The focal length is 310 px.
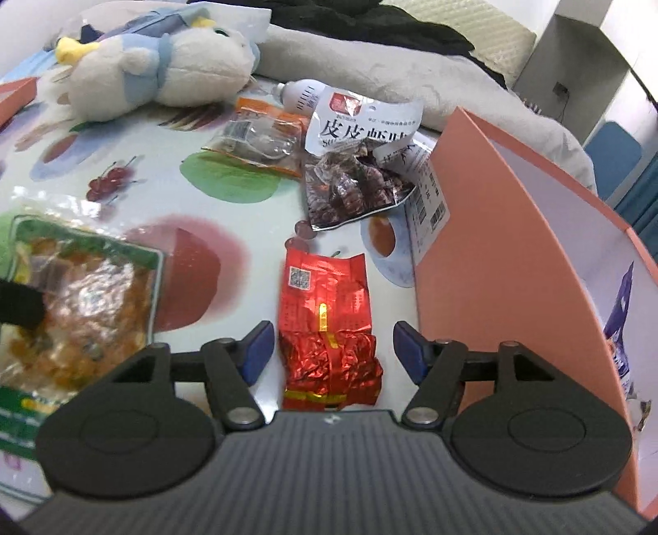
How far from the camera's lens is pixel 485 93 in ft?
1.775

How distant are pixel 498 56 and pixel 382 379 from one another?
202.4 centimetres

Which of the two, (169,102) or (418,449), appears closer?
(418,449)

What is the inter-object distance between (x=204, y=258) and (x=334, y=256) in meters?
0.094

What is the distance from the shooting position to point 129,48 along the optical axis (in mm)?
201

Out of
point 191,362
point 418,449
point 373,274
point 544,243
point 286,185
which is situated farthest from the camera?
point 286,185

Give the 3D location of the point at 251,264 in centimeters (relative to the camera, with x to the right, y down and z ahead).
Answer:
(-5.5, 0.6, 19.9)

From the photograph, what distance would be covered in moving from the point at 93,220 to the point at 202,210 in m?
0.090

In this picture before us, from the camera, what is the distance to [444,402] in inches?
2.38

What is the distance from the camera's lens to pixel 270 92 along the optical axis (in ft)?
1.303

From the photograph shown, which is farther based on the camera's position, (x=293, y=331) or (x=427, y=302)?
(x=427, y=302)

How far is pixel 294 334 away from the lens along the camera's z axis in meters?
0.158

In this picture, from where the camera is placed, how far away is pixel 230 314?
17.0 cm

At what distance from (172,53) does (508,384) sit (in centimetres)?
36.6

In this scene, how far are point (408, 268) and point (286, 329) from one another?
4.87 inches

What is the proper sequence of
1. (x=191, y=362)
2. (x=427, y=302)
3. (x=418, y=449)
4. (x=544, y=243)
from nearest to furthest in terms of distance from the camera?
1. (x=418, y=449)
2. (x=191, y=362)
3. (x=544, y=243)
4. (x=427, y=302)

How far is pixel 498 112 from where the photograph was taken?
46.2 cm

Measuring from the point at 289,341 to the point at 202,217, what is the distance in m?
0.120

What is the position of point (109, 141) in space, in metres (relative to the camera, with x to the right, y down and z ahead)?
(-0.228, -0.115, 0.233)

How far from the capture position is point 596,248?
0.313 meters

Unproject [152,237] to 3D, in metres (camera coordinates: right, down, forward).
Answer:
(-0.126, -0.012, 0.186)

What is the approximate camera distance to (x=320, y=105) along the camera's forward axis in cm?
30.3
